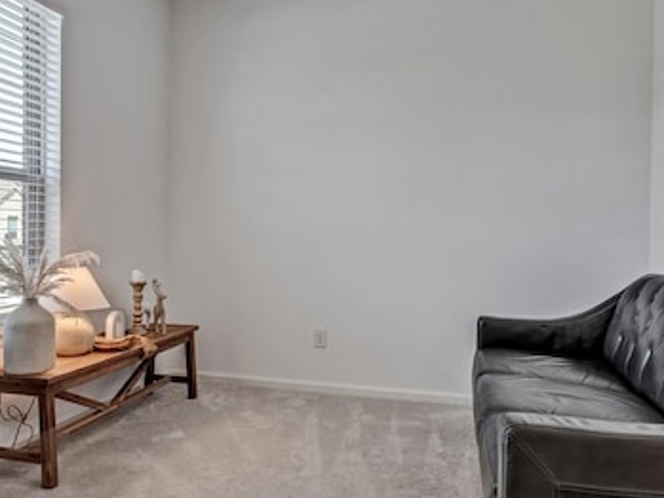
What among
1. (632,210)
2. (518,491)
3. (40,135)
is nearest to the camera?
(518,491)

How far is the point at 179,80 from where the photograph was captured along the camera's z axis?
399 cm

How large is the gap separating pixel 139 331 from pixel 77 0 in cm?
182

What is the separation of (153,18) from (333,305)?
224 centimetres

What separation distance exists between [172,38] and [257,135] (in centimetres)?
95

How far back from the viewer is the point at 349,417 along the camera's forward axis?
130 inches

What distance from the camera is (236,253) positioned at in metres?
3.95

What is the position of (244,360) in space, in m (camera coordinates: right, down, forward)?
(-0.61, 0.75, 3.95)

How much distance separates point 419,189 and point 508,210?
537mm

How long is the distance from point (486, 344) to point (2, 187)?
95.3 inches

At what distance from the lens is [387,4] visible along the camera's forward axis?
12.1 ft

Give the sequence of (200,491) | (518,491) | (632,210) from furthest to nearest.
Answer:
(632,210), (200,491), (518,491)

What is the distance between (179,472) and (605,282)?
2.55 metres

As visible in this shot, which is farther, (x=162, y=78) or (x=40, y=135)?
(x=162, y=78)

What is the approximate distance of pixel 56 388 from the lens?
2.27 meters

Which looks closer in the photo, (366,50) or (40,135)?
(40,135)

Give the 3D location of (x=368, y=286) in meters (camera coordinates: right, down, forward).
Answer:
(0.21, 0.23, 3.78)

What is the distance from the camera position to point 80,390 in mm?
3135

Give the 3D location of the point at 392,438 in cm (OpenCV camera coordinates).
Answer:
(29, 95, 300)

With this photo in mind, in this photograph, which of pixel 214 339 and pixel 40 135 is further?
pixel 214 339

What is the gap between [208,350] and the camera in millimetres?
4006

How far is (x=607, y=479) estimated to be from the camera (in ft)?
3.97

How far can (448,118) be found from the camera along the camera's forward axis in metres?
3.65
